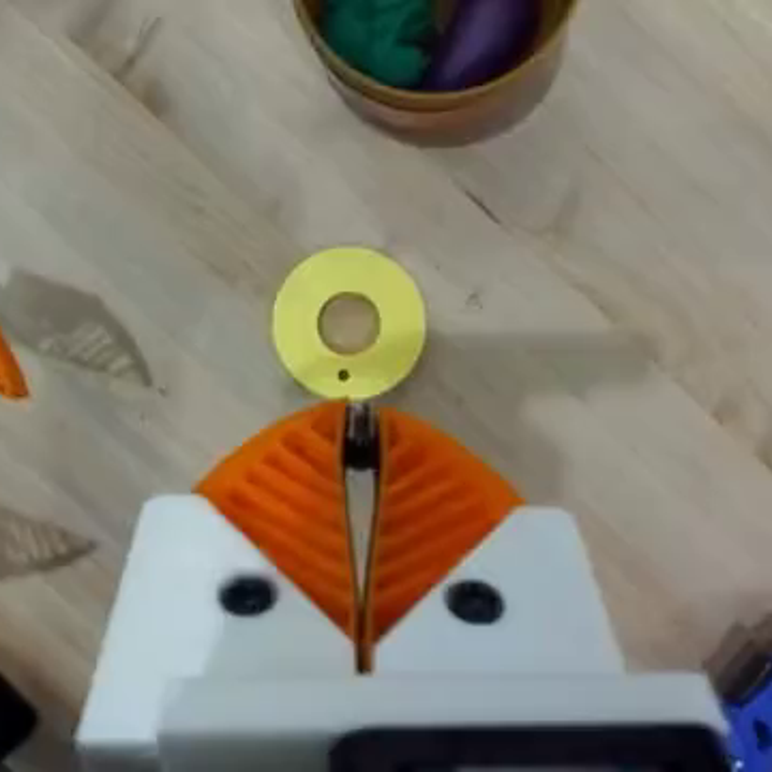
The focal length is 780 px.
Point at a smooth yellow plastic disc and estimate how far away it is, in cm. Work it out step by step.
Position in the image: (350, 269)
Edges: (273, 322), (425, 322)
Span in the image = 425 − 273 = 152 px
True span ≈ 8.8 cm
Depth = focal length × true span ÷ span in the image = 780 × 8.8 ÷ 152 = 45.2 cm
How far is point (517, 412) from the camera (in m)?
0.470
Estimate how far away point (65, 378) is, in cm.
47.3
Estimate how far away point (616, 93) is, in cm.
45.8
